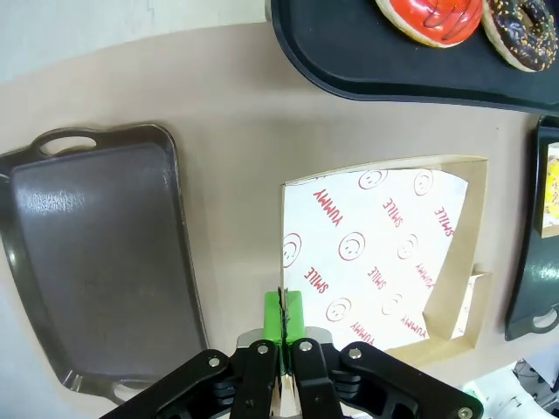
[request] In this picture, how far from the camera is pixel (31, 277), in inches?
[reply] approximately 14.0 inches
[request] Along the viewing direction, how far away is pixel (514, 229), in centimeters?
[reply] approximately 39.2 centimeters
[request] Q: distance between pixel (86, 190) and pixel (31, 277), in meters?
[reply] approximately 0.179 meters
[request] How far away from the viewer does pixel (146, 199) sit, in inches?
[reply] approximately 13.4 inches
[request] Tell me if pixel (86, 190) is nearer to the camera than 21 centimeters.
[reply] no
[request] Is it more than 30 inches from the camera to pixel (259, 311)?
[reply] no
